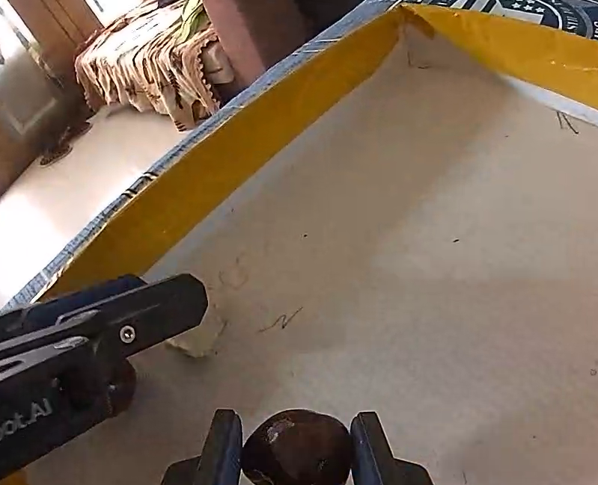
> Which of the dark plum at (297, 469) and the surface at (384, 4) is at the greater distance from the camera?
the surface at (384, 4)
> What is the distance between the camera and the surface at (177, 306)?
roughly 14.1 cm
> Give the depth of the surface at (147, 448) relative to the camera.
roughly 16.0 cm
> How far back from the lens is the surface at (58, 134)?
roughly 258.2 cm
